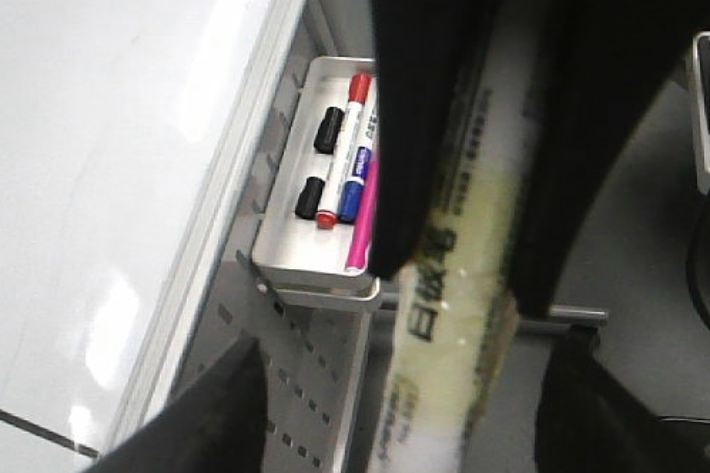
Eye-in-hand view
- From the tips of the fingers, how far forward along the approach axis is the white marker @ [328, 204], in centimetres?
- 39.3 cm.
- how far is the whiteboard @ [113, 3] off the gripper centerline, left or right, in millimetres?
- It's 144 mm left.
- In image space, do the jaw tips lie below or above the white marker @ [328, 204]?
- In the image, the jaw tips are below the white marker @ [328, 204].
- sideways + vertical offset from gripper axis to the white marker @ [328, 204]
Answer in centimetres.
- It's 5.1 cm left and 12.3 cm down.
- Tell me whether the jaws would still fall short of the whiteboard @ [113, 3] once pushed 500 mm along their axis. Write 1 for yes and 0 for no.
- 0
